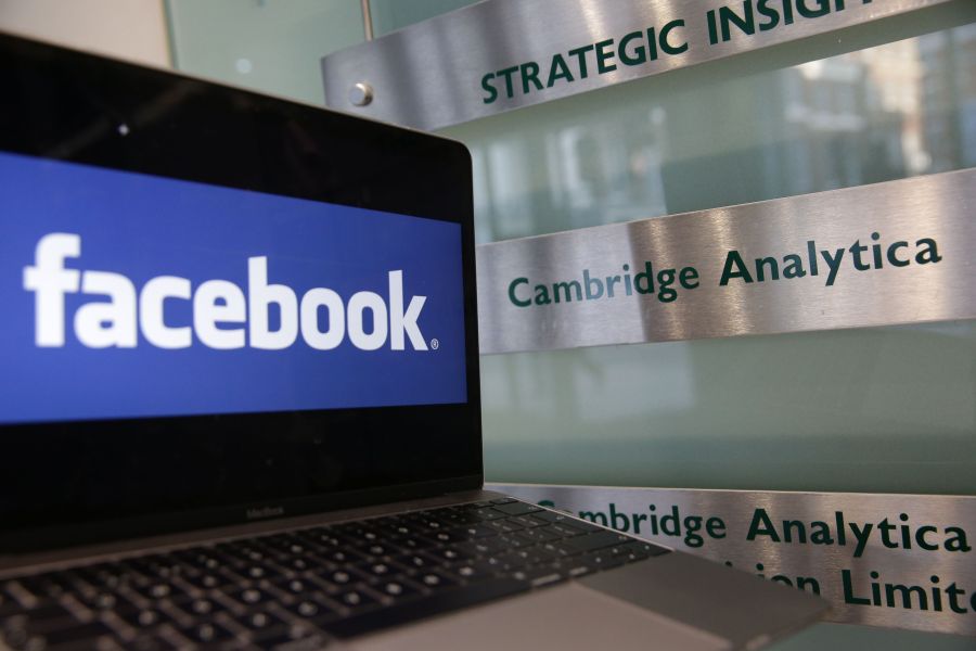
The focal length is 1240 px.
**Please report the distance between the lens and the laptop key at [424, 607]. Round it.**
47 cm

